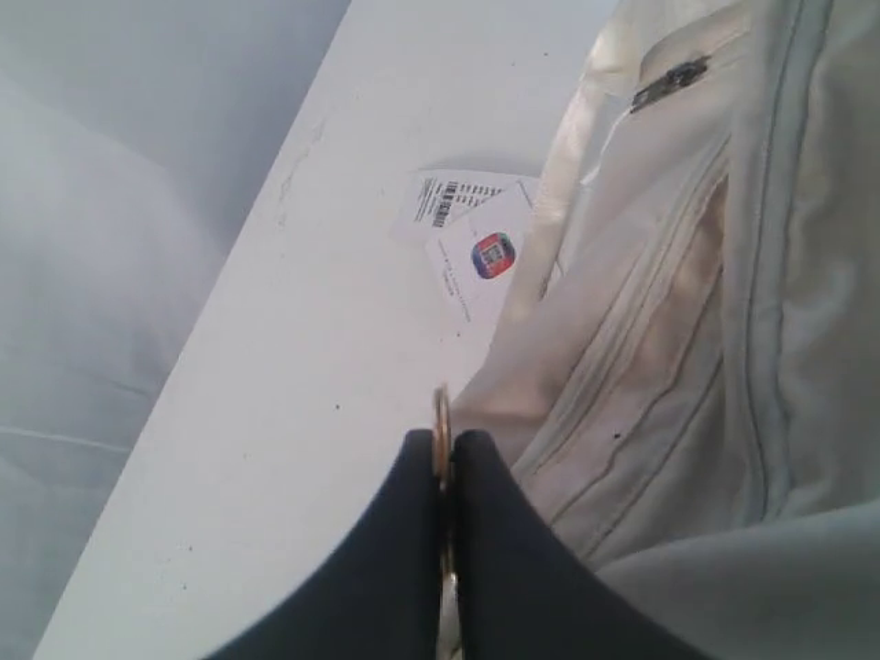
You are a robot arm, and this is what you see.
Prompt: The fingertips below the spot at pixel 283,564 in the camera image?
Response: no

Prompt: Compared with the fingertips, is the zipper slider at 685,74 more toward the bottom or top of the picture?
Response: top

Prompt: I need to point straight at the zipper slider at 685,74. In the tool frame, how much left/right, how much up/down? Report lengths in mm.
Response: 94 millimetres to the right / 61 millimetres up

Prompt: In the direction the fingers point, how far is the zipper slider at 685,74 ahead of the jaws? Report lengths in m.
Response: approx. 0.176 metres

